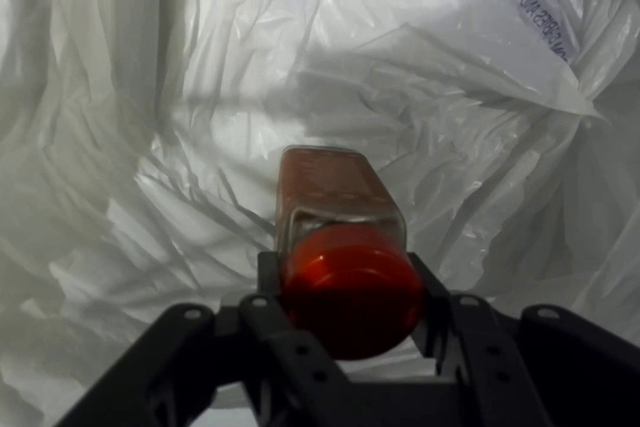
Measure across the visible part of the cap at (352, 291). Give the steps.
Real span: about 4.3 cm
Opposite edges: (301, 240), (401, 340)
Span in pixels = sqrt((401 - 301)^2 + (340 - 240)^2) = 141 px
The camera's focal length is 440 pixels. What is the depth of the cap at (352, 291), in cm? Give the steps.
Distance from the camera = focal length * real span / span in pixels = 440 * 4.3 / 141 = 13.4 cm
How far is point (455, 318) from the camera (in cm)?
11.7
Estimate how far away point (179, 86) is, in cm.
21.0
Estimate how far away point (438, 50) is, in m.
0.191
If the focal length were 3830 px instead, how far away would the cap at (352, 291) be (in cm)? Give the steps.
Distance from the camera = focal length * real span / span in pixels = 3830 * 4.3 / 141 = 116.8 cm
